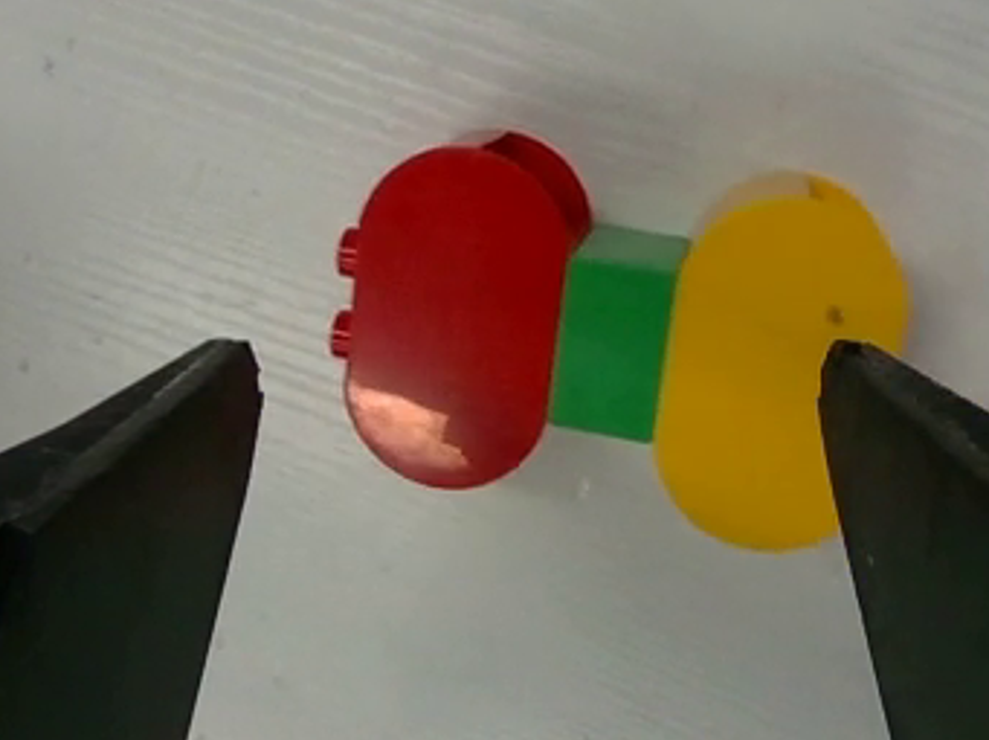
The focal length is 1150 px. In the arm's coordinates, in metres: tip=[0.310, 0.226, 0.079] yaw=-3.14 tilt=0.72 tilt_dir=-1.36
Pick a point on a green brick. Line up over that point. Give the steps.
Green brick: at (622, 271)
Spot straight below the gripper: (589, 283)
Offset right in the image ~ 0.005 m
Offset up in the image ~ 0.002 m
Image right, in the arm's axes = (cos(yaw), sin(yaw)) = (cos(-3.14), sin(-3.14)) = (-1.000, -0.002)
Image up, in the arm's axes = (-sin(yaw), cos(yaw)) = (0.002, -1.000)
Move = offset right * image right + offset up * image up = 0.005 * (-1.000, -0.002) + 0.002 * (0.002, -1.000) = (-0.005, -0.002) m
Target = tip + move = (0.310, 0.226) + (-0.005, -0.002) = (0.305, 0.224) m
Distance to move = sqrt((-0.005)**2 + (-0.002)**2) = 0.005 m
Lined up before moving (within 0.02 m)? 0.005 < 0.02, so yes
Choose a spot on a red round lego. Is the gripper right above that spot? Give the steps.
Red round lego: at (468, 233)
Spot straight below the gripper: (589, 283)
Offset right in the image ~ -0.021 m
Offset up in the image ~ 0.008 m
Image right, in the arm's axes = (cos(yaw), sin(yaw)) = (cos(-3.14), sin(-3.14)) = (-1.000, -0.002)
Image up, in the arm's axes = (-sin(yaw), cos(yaw)) = (0.002, -1.000)
Move = offset right * image right + offset up * image up = -0.021 * (-1.000, -0.002) + 0.008 * (0.002, -1.000) = (0.021, -0.008) m
Target = tip + move = (0.310, 0.226) + (0.021, -0.008) = (0.331, 0.218) m
Distance to move = sqrt(0.021**2 + (-0.008)**2) = 0.022 m
Lined up (within 0.02 m)? 0.022 >= 0.02, so no
